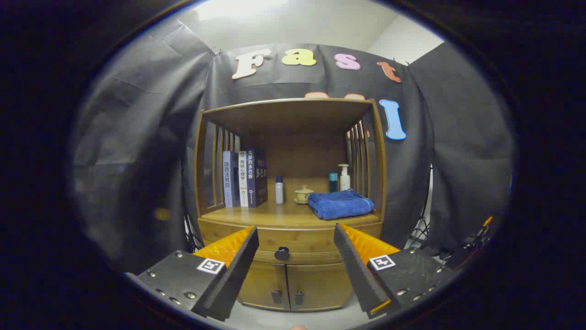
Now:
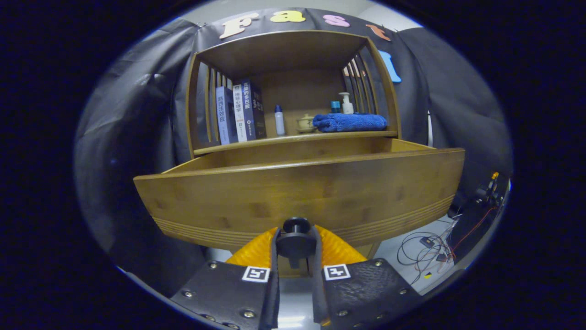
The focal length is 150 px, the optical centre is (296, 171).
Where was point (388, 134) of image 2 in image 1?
[370, 221]
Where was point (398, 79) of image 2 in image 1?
[402, 134]
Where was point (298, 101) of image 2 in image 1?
[299, 168]
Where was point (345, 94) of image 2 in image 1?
[344, 166]
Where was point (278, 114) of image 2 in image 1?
[279, 185]
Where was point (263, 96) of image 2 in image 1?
[267, 161]
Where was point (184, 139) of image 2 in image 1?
[192, 187]
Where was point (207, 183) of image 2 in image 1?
hidden
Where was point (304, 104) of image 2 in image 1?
[305, 172]
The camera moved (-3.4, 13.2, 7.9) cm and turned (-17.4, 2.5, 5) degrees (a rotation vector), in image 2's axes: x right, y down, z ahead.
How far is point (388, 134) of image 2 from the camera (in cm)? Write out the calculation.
In image 1: (370, 221)
Lens distortion: too large to triangulate
Depth by eye ~ 34.3 cm
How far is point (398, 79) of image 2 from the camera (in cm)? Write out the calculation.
In image 1: (402, 134)
Lens distortion: too large to triangulate
Depth by eye ~ 57.5 cm
